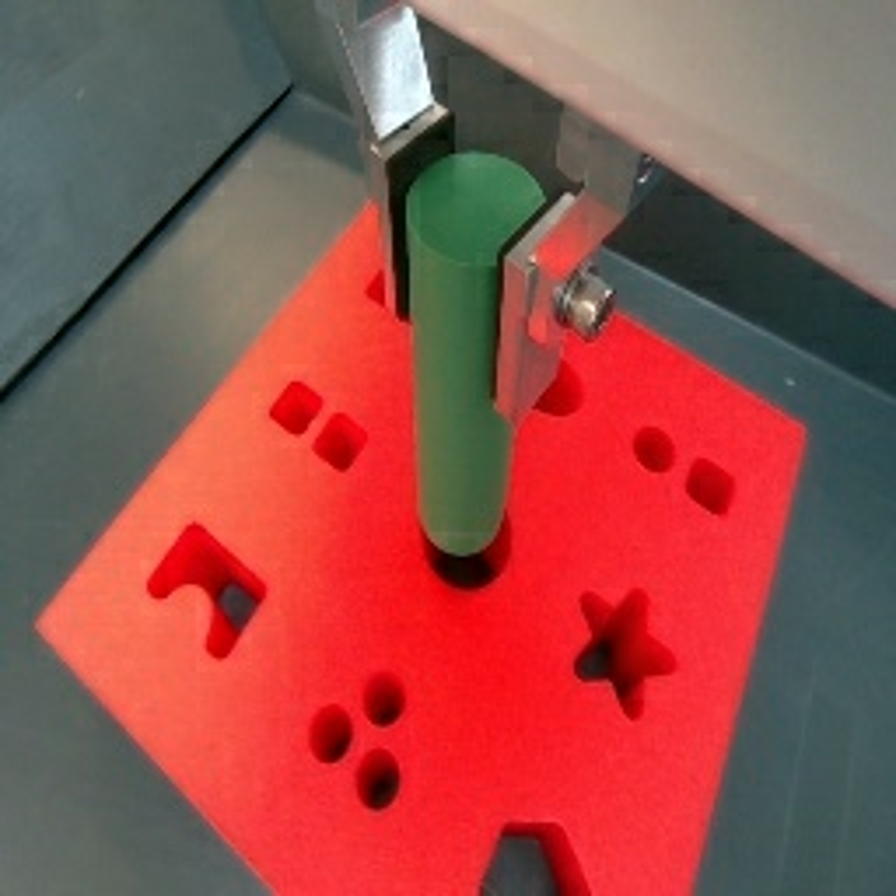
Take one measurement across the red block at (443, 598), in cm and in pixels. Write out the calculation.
Physical size ≈ 22.6 cm
Edge pixels: (182, 437), (718, 768)
Size in pixels = √((718 - 182)² + (768 - 437)²) = 630 px
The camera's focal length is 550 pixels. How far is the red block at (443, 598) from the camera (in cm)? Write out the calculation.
Depth = focal length · physical size / size in pixels = 550 · 22.6 / 630 = 19.7 cm
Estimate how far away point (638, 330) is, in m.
0.260
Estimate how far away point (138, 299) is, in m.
0.321
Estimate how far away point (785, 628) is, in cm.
25.5
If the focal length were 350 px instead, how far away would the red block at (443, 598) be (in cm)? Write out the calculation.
Depth = focal length · physical size / size in pixels = 350 · 22.6 / 630 = 12.6 cm
